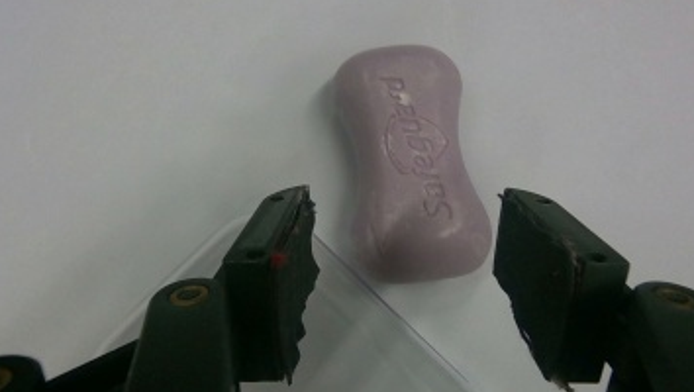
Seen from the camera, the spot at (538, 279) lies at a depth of 8 cm.
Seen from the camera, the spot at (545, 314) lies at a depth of 8 cm.
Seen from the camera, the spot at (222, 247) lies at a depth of 17 cm.
